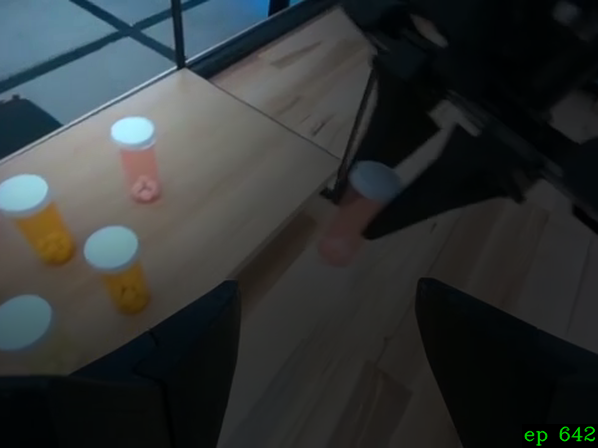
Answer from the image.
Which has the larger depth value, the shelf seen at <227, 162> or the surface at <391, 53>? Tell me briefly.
That's the shelf seen at <227, 162>.
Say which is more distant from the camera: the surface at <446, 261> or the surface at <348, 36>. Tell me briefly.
That's the surface at <348, 36>.
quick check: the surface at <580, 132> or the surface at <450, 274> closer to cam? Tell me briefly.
Should be the surface at <450, 274>.
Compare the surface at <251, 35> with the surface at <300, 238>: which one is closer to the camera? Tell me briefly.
The surface at <300, 238>, it seems.
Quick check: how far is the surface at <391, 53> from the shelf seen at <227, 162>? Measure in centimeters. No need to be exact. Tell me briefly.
Straight line: 18 centimetres.
